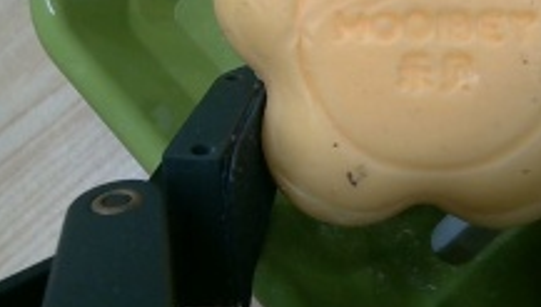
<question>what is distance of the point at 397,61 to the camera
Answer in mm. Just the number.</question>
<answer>62</answer>
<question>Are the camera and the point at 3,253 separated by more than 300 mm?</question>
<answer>no</answer>
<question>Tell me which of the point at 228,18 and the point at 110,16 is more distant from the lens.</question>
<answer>point at 110,16</answer>
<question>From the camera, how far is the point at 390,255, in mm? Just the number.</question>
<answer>118</answer>
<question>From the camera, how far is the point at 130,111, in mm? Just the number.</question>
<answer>103</answer>
